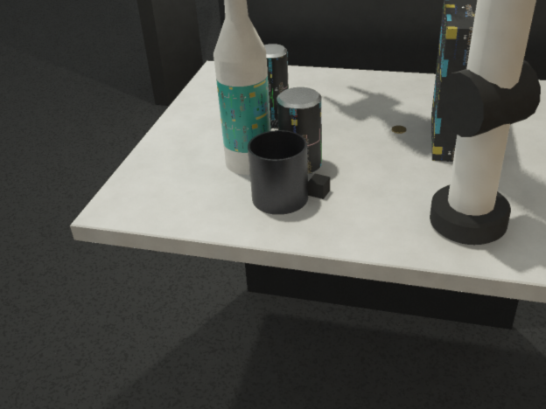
The 3D distance between the mug near (278, 176) and the cube near (318, 186) comes to 8.0 centimeters.
Comparing how far the point at (384, 355) and the cube near (318, 186) are from the camera, the nearer is the cube near (318, 186).
The point at (238, 108) has a depth from the camera of 91.2 centimeters.
The picture puts the can near (303, 120) at a depth of 90.8 centimeters.
Of the mug near (278, 176) and the point at (73, 218), the one in front from the camera's view is the mug near (278, 176).
The distance from the camera to the point at (211, 88) is 123.8 centimeters.
The distance from the camera to the point at (515, 137) is 102.9 centimeters.
The estimated distance from the point at (73, 218) to the can near (303, 120) is 160.7 centimeters.
